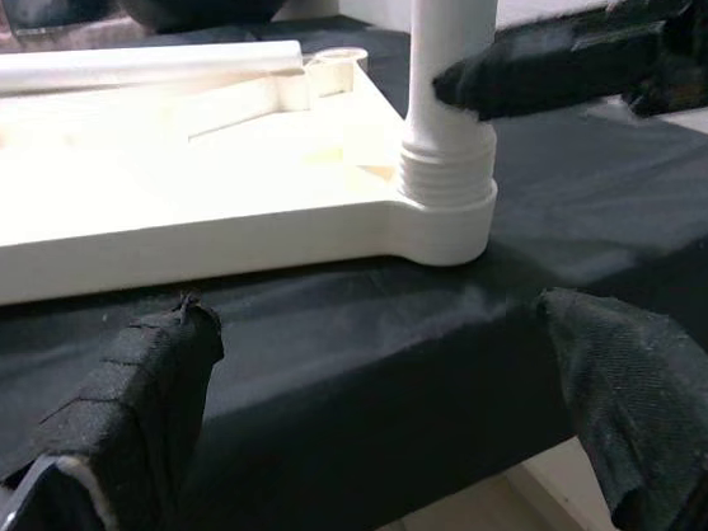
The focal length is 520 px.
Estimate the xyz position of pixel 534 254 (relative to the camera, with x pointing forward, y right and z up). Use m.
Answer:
(0.282, 0.098, 0.006)

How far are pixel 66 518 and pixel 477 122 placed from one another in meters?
0.214

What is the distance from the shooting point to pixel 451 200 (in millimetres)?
244

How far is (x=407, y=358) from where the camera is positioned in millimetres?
221

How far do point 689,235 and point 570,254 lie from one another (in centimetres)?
7.2

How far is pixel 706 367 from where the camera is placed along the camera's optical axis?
69 millimetres

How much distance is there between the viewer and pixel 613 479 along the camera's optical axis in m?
0.075

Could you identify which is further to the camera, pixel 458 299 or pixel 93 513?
pixel 458 299

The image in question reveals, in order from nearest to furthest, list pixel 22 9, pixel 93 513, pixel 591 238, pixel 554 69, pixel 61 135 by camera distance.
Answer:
pixel 93 513, pixel 554 69, pixel 591 238, pixel 61 135, pixel 22 9

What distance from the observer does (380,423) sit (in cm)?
21.9

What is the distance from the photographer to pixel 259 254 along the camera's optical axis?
259 millimetres

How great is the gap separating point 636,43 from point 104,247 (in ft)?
0.781

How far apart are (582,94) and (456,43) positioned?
2.15 inches

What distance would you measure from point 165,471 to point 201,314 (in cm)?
3.0

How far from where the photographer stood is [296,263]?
266mm

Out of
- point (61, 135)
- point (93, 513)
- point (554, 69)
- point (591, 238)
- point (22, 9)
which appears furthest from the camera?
point (22, 9)

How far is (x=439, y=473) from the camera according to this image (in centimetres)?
24.4

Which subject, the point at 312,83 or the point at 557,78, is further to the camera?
the point at 312,83

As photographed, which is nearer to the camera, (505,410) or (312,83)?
(505,410)

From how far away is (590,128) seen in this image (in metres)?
0.448

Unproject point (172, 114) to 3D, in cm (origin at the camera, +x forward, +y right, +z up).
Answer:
(42.9, -15.3, 12.7)

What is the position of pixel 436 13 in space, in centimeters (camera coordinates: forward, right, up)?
(21.1, 3.4, 10.4)

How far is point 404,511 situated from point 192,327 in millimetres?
192
